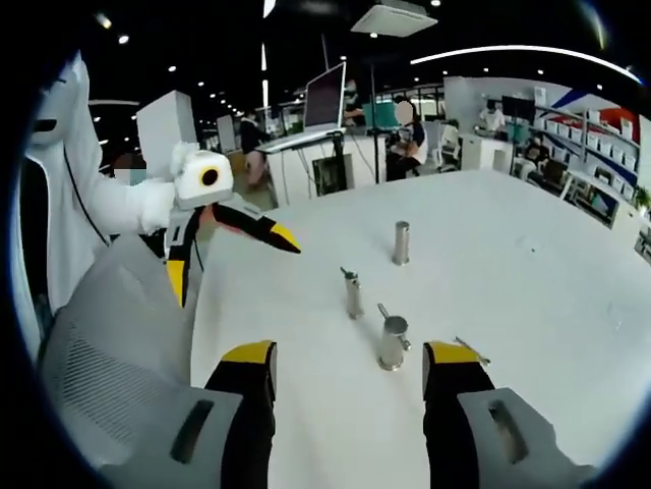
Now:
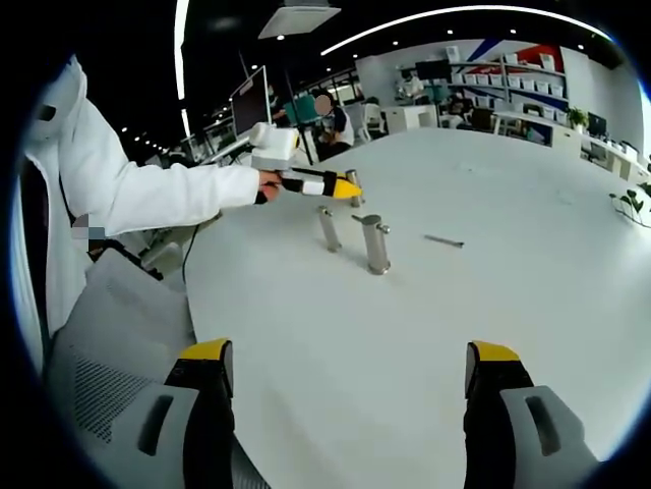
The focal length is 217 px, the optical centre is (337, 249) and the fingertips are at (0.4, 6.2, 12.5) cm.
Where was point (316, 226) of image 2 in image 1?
[343, 287]
